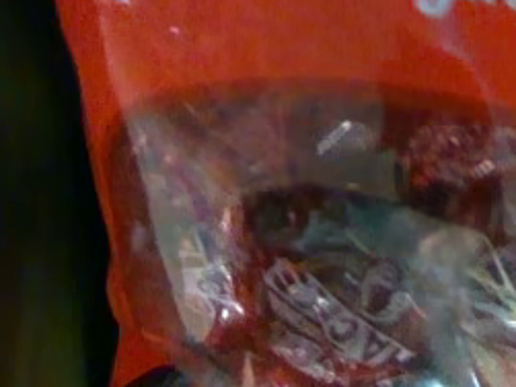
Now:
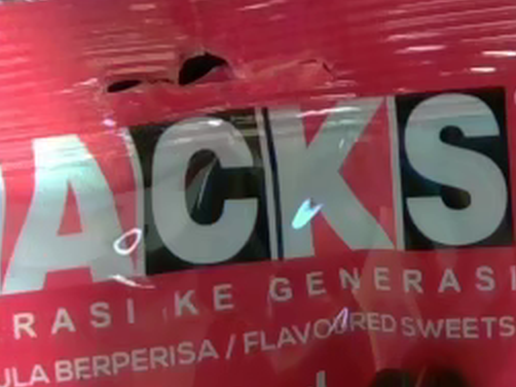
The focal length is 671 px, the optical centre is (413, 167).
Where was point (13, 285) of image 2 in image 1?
out of view
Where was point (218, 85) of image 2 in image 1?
out of view
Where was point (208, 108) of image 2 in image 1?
out of view
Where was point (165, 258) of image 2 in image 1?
out of view
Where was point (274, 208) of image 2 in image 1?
out of view
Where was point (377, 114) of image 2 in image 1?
out of view
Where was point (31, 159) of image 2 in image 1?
out of view
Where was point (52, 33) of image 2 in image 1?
out of view
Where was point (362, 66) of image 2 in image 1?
out of view
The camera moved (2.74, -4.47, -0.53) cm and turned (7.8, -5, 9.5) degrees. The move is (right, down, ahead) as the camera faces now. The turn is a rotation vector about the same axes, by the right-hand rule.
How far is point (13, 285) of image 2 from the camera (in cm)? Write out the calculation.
Same point in image 1: out of view, so can't triangulate
Estimated depth: about 8.0 cm
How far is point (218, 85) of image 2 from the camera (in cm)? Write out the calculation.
Same point in image 1: out of view, so can't triangulate
Estimated depth: about 8.0 cm
